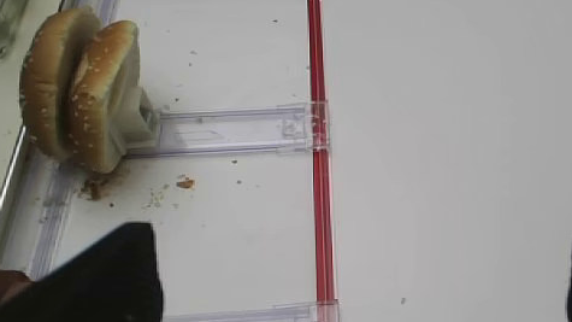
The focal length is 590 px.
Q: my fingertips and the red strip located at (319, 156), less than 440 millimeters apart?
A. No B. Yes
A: B
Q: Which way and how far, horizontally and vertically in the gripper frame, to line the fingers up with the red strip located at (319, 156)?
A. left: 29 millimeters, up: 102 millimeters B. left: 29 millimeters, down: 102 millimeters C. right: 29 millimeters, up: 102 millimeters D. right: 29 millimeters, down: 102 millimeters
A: B
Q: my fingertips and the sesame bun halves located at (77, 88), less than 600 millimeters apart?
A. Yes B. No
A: A
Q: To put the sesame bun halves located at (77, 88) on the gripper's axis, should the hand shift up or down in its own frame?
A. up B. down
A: B
